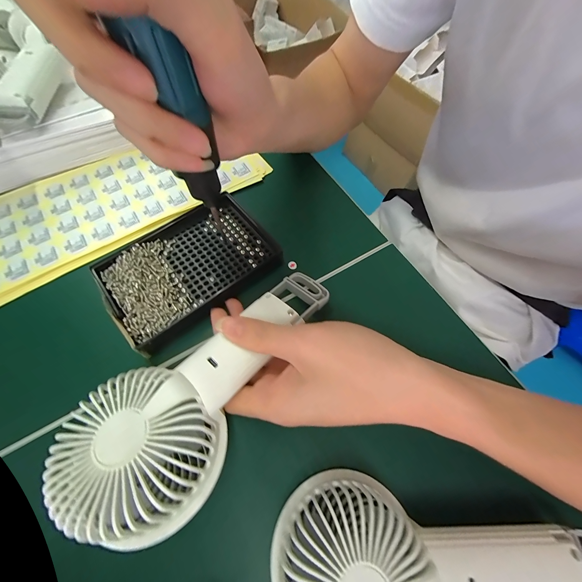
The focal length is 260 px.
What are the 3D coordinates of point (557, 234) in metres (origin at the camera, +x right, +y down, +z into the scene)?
(0.222, -0.047, 0.217)

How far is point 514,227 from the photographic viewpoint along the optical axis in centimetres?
23.7

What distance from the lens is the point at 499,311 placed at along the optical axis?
321 millimetres

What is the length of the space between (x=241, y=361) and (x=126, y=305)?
11.2cm

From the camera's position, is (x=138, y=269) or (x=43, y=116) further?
(x=43, y=116)

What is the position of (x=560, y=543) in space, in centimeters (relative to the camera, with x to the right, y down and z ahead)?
(15.1, 14.2, 14.6)

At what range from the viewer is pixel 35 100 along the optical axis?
0.824 ft

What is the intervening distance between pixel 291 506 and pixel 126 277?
208mm

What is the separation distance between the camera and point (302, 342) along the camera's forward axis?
0.485ft

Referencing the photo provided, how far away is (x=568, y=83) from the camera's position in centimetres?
16.4

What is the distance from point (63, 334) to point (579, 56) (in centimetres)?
45.2

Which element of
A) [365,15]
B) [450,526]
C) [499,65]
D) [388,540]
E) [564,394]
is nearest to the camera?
[388,540]

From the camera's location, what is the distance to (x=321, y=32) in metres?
1.15

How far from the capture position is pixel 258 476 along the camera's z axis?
0.612 ft

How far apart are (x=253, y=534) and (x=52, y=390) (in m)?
0.23

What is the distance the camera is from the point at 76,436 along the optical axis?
138 mm

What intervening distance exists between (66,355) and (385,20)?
0.43 metres

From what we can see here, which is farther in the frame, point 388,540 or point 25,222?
point 25,222

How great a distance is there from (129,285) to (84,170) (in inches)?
7.16

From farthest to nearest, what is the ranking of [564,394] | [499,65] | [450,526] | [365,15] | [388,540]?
[564,394] > [365,15] > [499,65] > [450,526] > [388,540]

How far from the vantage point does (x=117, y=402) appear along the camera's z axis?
0.15 m

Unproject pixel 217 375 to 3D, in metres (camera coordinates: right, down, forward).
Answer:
(-0.046, 0.053, 0.162)

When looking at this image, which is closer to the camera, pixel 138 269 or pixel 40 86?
pixel 138 269
